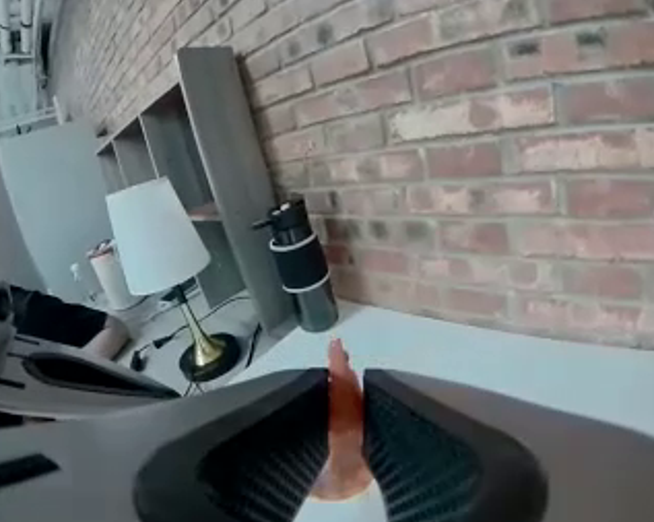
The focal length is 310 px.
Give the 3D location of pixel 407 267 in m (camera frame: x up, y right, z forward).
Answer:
(-0.012, 0.139, 0.533)

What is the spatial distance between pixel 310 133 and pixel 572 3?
0.438 meters

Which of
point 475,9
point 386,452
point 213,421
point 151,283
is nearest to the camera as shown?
point 213,421

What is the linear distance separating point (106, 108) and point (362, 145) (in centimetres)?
144.8

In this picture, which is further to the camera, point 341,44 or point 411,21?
point 341,44

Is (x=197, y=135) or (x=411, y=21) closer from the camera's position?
(x=411, y=21)

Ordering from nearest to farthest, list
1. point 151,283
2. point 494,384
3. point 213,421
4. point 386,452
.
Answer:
1. point 213,421
2. point 386,452
3. point 494,384
4. point 151,283

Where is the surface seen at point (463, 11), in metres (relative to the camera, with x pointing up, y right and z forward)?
(0.298, 0.164, 0.285)

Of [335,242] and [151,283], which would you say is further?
[335,242]

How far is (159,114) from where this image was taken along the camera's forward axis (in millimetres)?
656

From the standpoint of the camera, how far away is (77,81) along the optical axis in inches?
57.65

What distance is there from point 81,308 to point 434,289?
82.6cm

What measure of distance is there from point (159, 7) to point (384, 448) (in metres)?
1.051

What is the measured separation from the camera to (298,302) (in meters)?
0.581

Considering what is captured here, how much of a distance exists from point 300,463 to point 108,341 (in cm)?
81.0

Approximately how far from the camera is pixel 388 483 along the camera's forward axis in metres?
0.096

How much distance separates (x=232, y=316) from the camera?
0.761 m

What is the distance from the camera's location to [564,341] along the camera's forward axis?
1.310 ft

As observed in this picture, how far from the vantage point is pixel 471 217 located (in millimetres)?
414

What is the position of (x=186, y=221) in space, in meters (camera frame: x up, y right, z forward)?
(0.065, -0.250, 0.528)

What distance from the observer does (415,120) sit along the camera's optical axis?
1.306 ft

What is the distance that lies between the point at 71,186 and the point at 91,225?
0.209 m

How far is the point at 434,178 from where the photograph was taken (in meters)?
0.423
